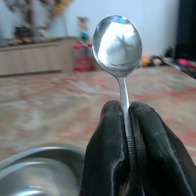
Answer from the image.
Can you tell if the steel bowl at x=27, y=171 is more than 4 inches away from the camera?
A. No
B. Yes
B. Yes
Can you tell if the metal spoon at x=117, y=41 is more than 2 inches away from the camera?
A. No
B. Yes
B. Yes
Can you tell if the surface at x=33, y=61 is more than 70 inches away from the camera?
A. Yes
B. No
B. No
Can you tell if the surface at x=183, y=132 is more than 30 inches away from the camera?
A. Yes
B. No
B. No
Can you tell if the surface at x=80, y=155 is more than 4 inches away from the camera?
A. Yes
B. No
A. Yes
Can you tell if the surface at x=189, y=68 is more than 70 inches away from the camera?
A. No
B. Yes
A. No
